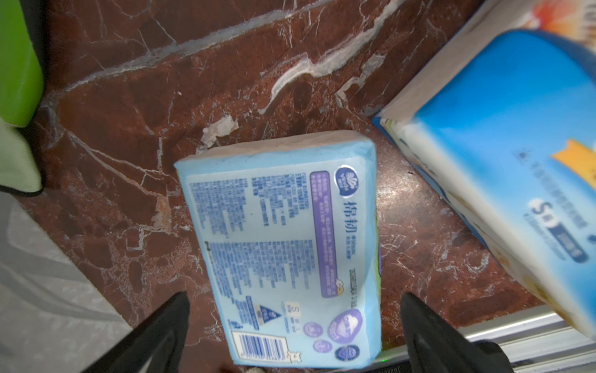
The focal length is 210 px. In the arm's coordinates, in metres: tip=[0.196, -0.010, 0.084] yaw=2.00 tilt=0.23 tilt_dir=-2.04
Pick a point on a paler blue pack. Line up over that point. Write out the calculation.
Paler blue pack: at (283, 226)
Where the gripper would land: (301, 279)
Error right in the picture ≈ -0.008 m
Error up in the picture ≈ 0.028 m
Picture right, in the arm's axes = (cos(yaw), sin(yaw)) = (cos(2.00), sin(2.00)) = (-0.416, 0.909)
Picture up, in the arm's axes = (-sin(yaw), cos(yaw)) = (-0.909, -0.416)
Move = error right · picture right + error up · picture up = -0.008 · (-0.416, 0.909) + 0.028 · (-0.909, -0.416) = (-0.022, -0.019) m
New position = tip + move = (0.196, -0.010) + (-0.022, -0.019) = (0.174, -0.029) m
Length of the move = √((-0.022)² + (-0.019)²) = 0.029 m
Lined up before moving (within 0.02 m)? 0.029 ≥ 0.02, so no
